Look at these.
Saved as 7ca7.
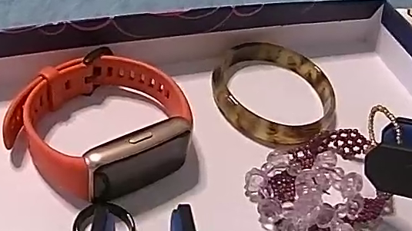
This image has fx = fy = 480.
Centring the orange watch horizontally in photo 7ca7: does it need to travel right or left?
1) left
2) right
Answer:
2)
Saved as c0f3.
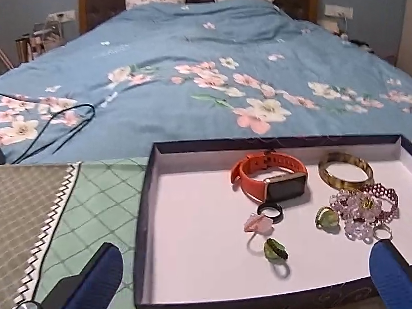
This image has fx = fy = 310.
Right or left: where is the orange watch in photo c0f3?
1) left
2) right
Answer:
2)
